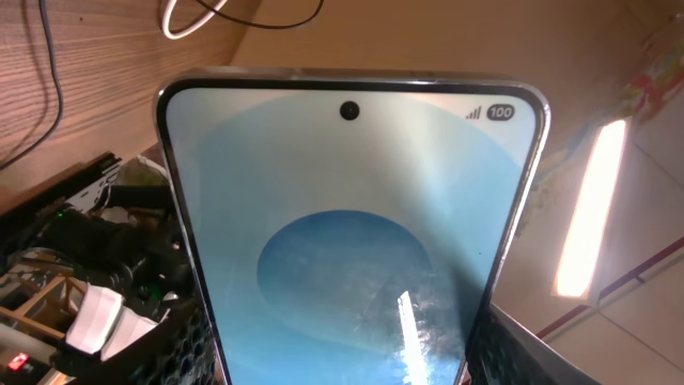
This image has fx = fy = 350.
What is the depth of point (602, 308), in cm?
225.6
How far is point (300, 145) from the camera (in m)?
0.066
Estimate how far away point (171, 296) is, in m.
0.463
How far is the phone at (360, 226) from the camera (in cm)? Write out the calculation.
Actual size ≈ 7.0 cm
Edges: (183, 226), (513, 226)
Size in pixels = 513 − 183 = 330 px
Distance = focal length × actual size ÷ size in pixels = 350 × 7.0 ÷ 330 = 7.4 cm
